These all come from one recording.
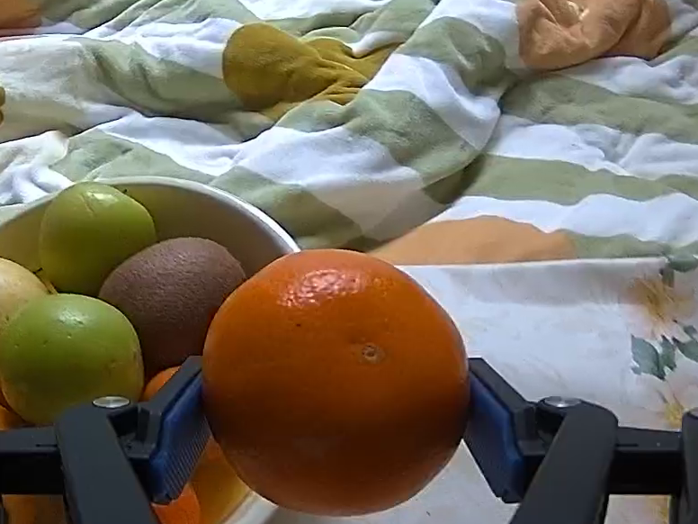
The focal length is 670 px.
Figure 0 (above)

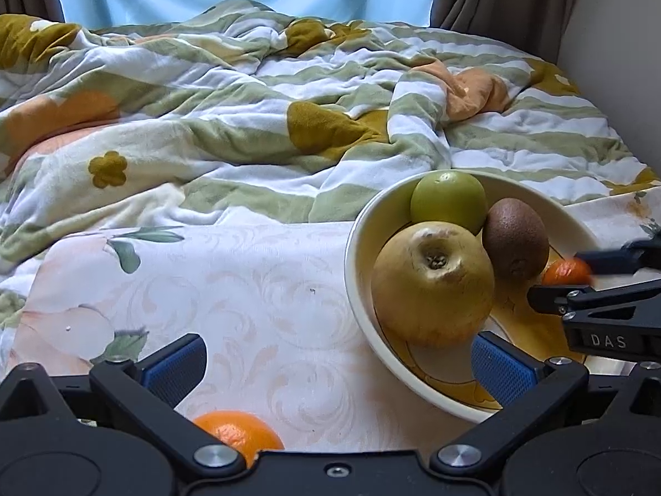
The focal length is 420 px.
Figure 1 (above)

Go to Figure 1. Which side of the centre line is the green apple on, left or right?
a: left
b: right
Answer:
b: right
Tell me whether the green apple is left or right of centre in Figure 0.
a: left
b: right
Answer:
a: left
